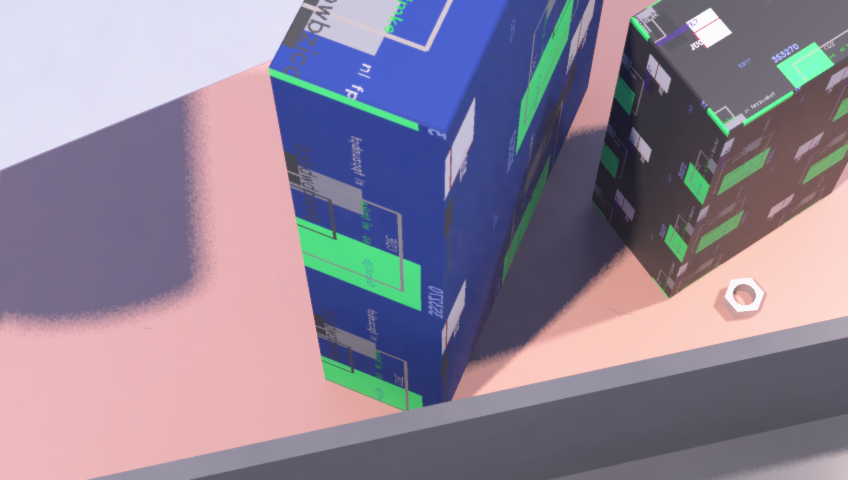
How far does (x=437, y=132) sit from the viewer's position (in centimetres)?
47.9

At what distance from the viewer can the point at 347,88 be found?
483mm

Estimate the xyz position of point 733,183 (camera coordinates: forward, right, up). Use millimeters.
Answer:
(670, 126, 23)

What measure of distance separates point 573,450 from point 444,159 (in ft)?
0.775

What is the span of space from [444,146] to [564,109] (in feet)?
0.886

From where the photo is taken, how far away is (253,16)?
1.891m

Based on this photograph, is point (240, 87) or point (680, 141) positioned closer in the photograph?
point (680, 141)

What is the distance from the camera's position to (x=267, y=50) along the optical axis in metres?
1.873

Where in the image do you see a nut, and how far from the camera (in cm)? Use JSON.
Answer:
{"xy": [745, 287], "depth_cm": 76.3}

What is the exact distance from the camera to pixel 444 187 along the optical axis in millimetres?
511

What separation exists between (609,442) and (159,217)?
24.3cm

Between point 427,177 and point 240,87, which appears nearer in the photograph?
point 427,177

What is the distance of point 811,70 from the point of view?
621 millimetres

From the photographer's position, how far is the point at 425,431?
0.620 meters

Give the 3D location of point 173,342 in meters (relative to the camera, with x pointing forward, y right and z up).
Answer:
(0.758, -0.116, -0.047)

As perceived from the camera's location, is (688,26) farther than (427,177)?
Yes

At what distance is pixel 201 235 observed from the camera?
77.9 cm

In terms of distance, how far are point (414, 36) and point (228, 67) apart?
1.398 metres
